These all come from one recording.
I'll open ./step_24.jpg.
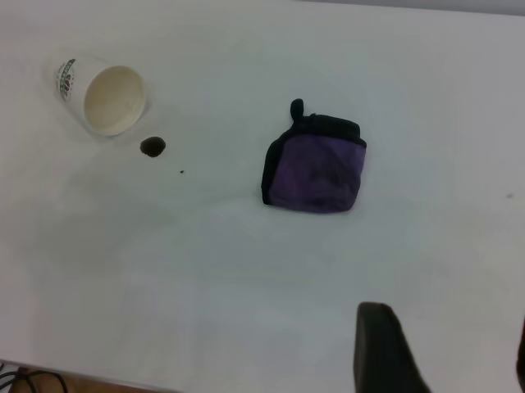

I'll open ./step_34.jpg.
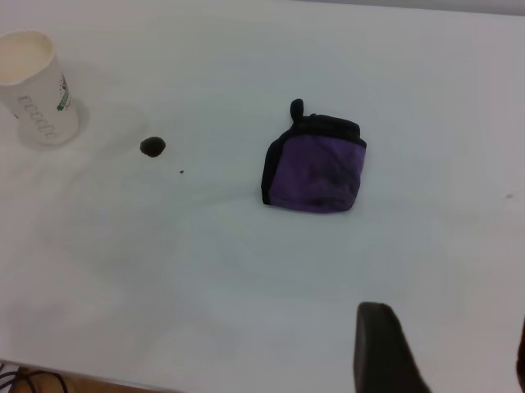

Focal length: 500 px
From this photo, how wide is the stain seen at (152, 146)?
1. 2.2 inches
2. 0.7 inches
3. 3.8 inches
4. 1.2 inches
4.

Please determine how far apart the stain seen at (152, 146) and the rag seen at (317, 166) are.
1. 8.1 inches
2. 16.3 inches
1.

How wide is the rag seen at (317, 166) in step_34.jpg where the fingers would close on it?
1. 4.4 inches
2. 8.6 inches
1.

